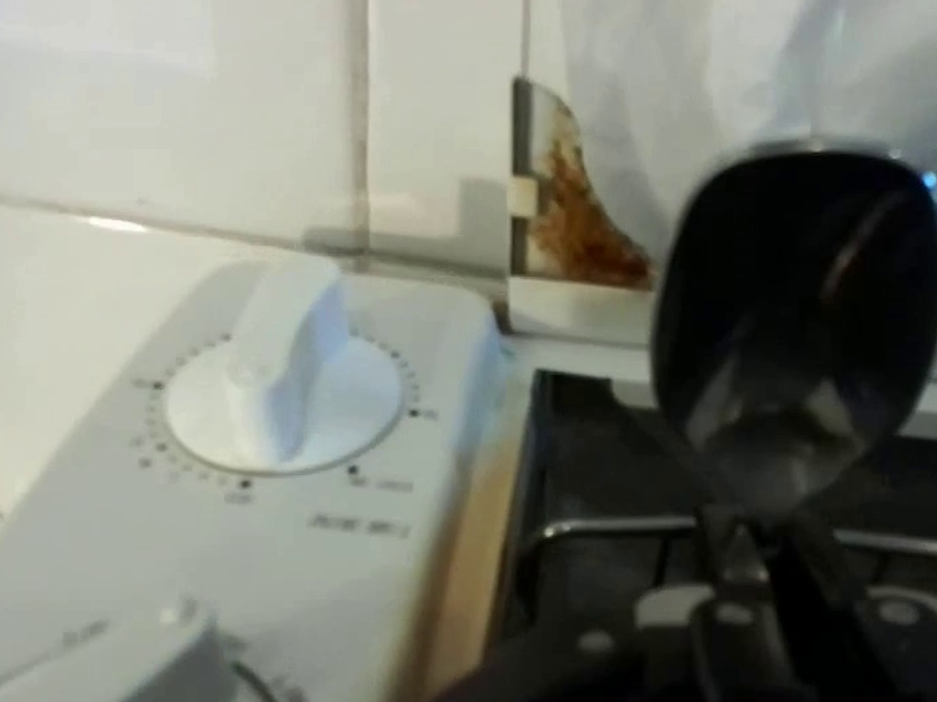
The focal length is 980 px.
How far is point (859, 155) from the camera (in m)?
0.141
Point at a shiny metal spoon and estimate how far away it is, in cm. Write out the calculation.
Pixel: (802, 290)
Opposite edges: (771, 515), (821, 145)
Size in pixels = sqrt((821 - 771)^2 + (515 - 145)^2) = 373 px
Real size ≈ 5.8 cm
Distance from the camera = focal length * real size / size in pixels = 980 * 5.8 / 373 = 15.2 cm
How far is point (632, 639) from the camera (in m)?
0.124
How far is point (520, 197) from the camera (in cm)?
21.2
